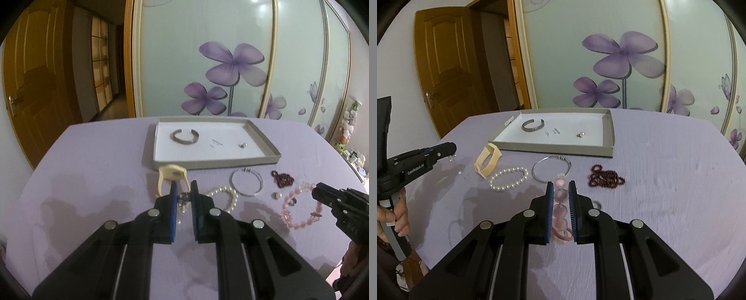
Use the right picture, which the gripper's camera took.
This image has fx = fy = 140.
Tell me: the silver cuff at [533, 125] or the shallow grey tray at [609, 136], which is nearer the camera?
The closer one is the shallow grey tray.
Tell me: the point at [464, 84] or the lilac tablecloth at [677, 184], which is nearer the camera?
The closer one is the lilac tablecloth at [677, 184].
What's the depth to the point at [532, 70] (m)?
Its depth is about 0.732 metres.
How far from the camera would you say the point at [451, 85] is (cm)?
The point at [451, 85] sits about 102.7 centimetres away.
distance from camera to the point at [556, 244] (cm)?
15.2 centimetres.
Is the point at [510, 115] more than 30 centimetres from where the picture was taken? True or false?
True
